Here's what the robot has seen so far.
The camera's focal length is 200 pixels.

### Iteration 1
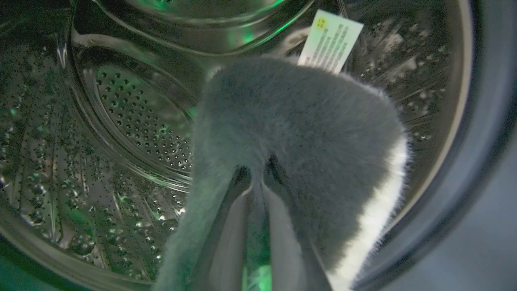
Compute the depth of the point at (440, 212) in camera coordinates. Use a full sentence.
From the lens, the point at (440, 212) is about 0.149 m away.

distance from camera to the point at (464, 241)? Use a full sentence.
The picture puts the point at (464, 241) at a depth of 0.131 m.


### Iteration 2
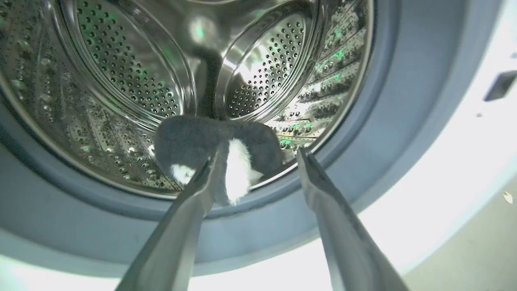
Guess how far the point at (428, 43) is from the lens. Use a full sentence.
The camera depth at the point at (428, 43) is 0.136 m.

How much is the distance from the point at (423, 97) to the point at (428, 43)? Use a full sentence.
The direct distance between the point at (423, 97) and the point at (428, 43) works out to 0.039 m.

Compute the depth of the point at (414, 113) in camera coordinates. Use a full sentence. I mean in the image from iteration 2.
From where the picture was taken, the point at (414, 113) is about 0.159 m away.

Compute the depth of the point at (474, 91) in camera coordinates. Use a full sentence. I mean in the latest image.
The picture puts the point at (474, 91) at a depth of 0.141 m.

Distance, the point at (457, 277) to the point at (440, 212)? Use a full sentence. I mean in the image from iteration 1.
Taking depth into account, the point at (457, 277) and the point at (440, 212) are 0.045 m apart.

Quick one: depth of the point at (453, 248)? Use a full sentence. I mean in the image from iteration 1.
The camera is separated from the point at (453, 248) by 0.136 m.

